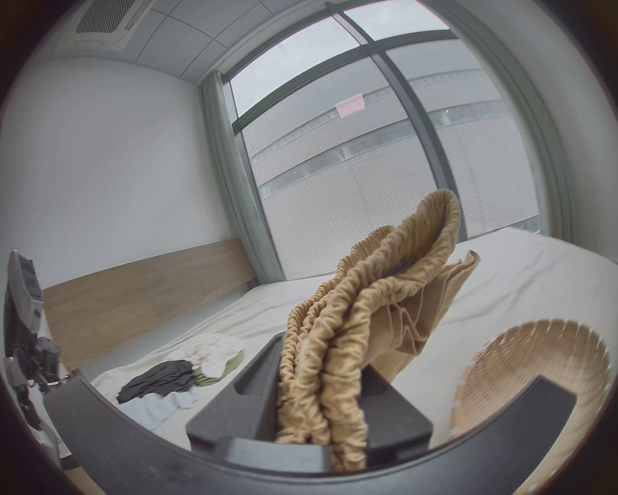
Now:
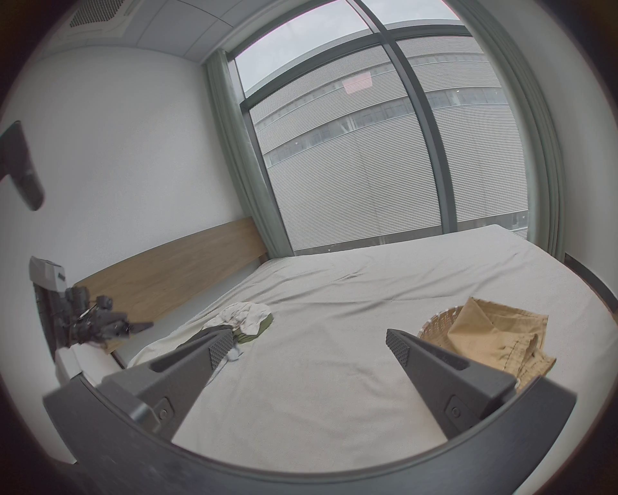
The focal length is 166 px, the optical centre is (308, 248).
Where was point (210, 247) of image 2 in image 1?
[190, 268]
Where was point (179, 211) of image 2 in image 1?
[160, 227]
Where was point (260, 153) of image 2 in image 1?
[252, 174]
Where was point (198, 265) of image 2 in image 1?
[173, 287]
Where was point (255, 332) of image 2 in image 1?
[218, 373]
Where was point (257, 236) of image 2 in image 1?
[245, 260]
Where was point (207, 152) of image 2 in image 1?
[197, 169]
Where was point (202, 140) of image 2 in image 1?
[193, 157]
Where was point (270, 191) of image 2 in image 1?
[260, 211]
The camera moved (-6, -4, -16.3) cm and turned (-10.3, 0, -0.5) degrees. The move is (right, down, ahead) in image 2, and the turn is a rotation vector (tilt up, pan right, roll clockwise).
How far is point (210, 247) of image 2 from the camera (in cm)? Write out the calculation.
Same point in image 1: (190, 268)
Lens distortion: too large to triangulate
Depth by eye ≈ 114.6 cm
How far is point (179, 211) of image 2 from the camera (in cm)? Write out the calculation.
Same point in image 1: (160, 227)
Lens distortion: too large to triangulate
Depth by eye ≈ 102.0 cm
